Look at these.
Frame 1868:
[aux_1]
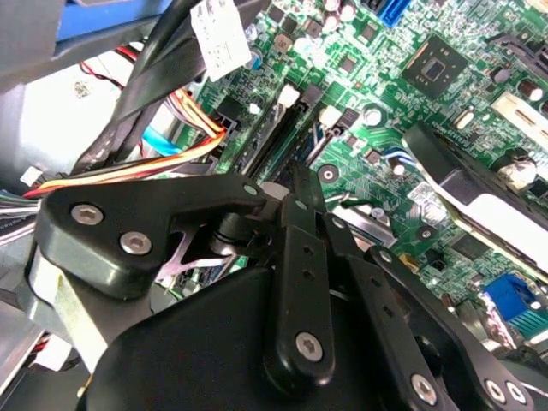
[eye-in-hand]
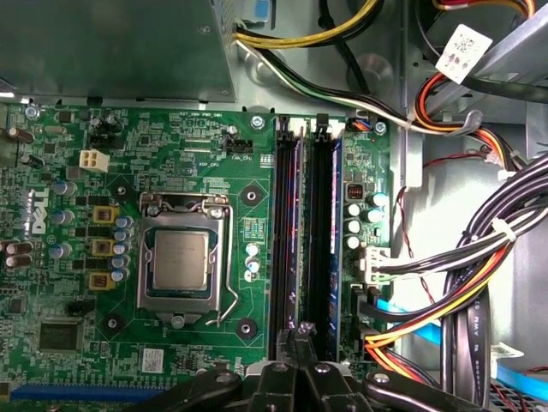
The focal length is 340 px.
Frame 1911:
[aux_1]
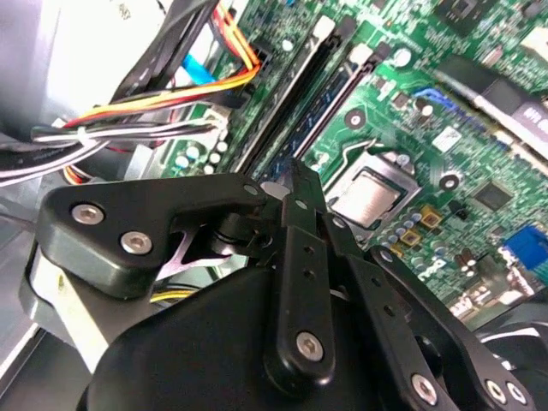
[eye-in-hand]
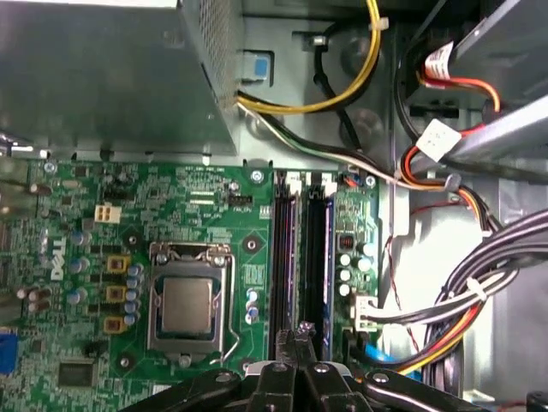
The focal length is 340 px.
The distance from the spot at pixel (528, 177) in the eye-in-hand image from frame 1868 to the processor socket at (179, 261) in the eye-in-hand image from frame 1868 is one hundred seventy-two millimetres.
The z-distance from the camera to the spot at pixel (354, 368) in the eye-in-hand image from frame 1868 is one hundred eighty-eight millimetres.
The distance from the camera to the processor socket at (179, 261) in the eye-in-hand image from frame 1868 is one hundred eighty-seven millimetres.
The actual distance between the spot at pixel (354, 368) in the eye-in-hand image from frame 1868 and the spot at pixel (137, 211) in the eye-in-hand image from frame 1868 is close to one hundred fifty-one millimetres.
